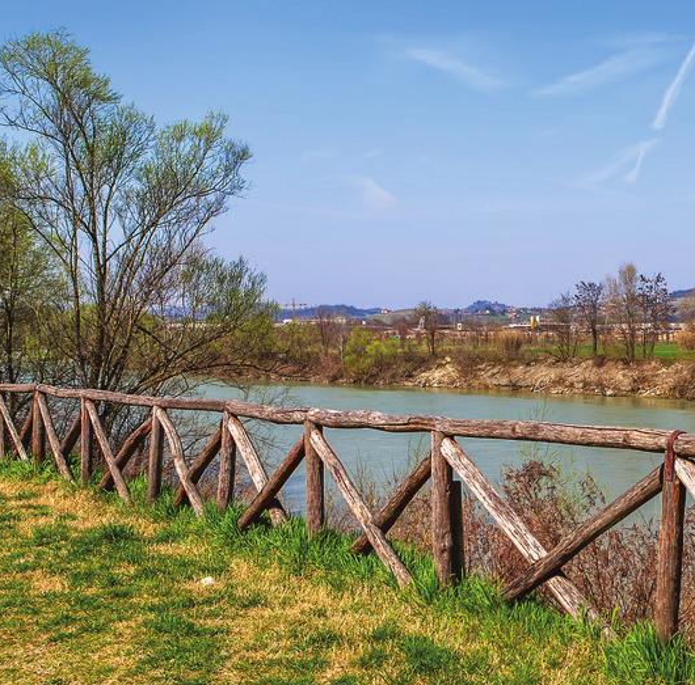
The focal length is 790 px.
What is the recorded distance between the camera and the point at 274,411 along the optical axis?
7.28 metres

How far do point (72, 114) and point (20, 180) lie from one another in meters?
1.82

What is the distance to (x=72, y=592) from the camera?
6.10m

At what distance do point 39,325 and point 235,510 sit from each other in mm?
12811

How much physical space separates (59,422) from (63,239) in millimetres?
4328

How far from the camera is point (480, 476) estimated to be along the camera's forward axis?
5.58 m

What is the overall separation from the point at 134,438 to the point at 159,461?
520 mm

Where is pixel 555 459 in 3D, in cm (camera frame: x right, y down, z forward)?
(327, 184, 1250)

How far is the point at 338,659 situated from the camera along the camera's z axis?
473 cm

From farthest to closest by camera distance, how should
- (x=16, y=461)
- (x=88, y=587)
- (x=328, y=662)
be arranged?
(x=16, y=461) → (x=88, y=587) → (x=328, y=662)

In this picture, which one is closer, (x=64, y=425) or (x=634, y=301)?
(x=64, y=425)

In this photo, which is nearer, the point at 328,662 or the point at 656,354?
the point at 328,662

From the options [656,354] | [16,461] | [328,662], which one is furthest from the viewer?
[656,354]

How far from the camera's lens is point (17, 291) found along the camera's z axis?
18.6 meters

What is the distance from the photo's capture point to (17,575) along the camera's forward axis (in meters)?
6.58

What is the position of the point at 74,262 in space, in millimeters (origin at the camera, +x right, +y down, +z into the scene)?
(-6106, -1786, 17745)

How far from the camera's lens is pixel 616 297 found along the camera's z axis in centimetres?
6871

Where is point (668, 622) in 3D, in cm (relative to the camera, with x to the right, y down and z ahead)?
(179, 157, 444)

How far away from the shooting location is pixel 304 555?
6683 mm

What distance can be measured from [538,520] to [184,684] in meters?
5.51

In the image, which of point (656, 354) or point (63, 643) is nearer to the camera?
point (63, 643)

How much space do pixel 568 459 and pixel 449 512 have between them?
52.9ft

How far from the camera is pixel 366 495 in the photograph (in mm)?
13303
